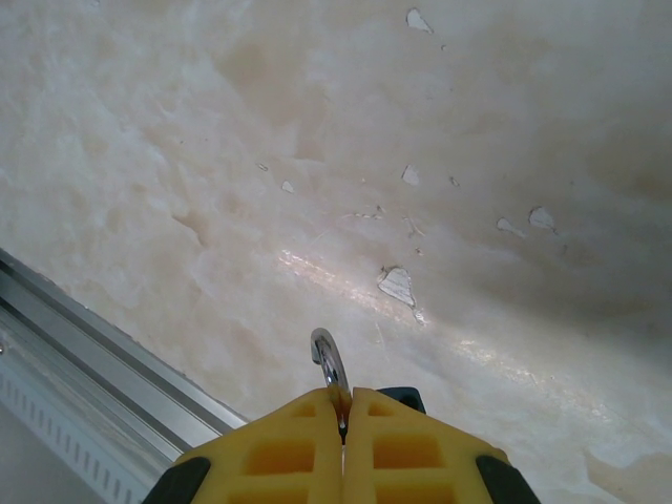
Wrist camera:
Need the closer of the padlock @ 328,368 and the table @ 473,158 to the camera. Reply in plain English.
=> The padlock, by the look of it.
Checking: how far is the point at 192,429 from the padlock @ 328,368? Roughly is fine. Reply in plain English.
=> approx 178 mm
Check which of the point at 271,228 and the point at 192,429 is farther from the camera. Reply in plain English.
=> The point at 192,429 is deeper.
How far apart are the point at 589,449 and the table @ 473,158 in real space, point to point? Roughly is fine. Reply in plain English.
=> 108 mm
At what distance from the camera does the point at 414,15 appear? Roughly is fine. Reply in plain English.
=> I'd say 146 mm.
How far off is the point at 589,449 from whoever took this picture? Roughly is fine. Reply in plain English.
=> It's 140 mm away.
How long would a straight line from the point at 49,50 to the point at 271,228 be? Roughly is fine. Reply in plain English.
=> Approximately 185 mm.
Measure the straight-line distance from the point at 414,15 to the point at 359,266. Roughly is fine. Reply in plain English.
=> roughly 95 mm
